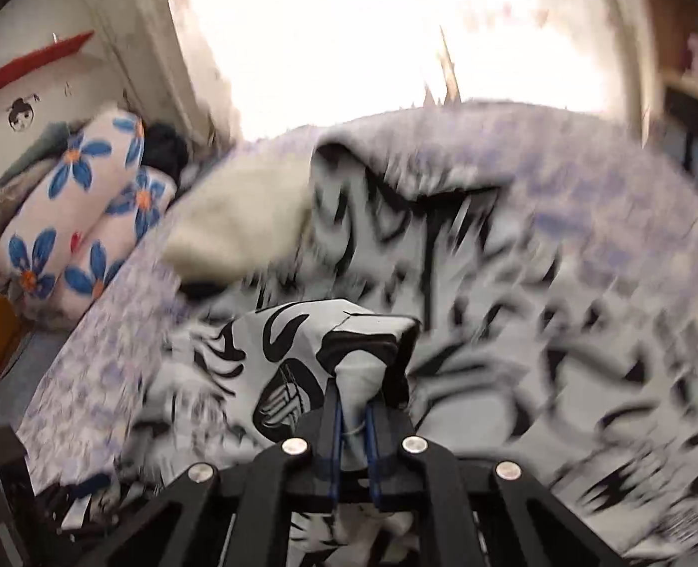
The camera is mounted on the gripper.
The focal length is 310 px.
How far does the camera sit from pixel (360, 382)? The camera is 4.2 in from pixel (360, 382).
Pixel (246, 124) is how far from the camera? The camera is 49.7 in from pixel (246, 124).
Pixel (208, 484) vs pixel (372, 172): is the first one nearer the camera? yep
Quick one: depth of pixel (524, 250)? Looks like 13.3 in.
